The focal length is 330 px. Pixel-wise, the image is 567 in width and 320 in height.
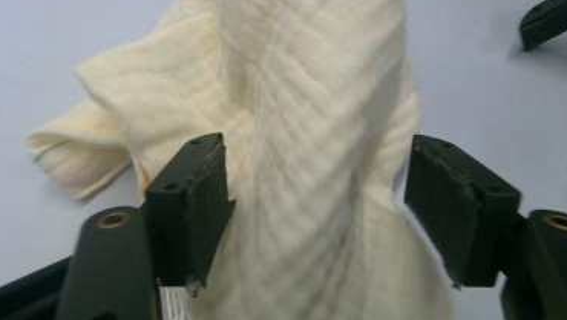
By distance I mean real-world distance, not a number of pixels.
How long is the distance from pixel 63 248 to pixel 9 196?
0.034 m

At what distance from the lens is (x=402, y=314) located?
0.309ft

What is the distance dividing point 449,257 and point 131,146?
10.5cm

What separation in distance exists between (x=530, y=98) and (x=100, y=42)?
22.4cm

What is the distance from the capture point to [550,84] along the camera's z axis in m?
0.168

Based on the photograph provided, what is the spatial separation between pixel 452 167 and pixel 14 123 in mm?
176

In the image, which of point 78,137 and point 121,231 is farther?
point 78,137

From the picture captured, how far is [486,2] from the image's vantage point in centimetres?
20.3

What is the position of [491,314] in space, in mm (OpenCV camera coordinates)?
(72, 54, 111)

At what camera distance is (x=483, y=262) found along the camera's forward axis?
0.072 meters

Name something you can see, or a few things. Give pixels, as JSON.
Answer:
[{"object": "cloth", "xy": [308, 137]}]

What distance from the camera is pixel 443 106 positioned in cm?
15.9

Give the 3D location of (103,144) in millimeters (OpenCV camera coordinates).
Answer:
(-62, -5, 117)

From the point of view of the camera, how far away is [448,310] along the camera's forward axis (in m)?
0.097

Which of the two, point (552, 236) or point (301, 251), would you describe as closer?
point (552, 236)

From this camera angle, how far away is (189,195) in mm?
74

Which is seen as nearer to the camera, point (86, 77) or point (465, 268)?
point (465, 268)

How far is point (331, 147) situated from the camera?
3.50 inches
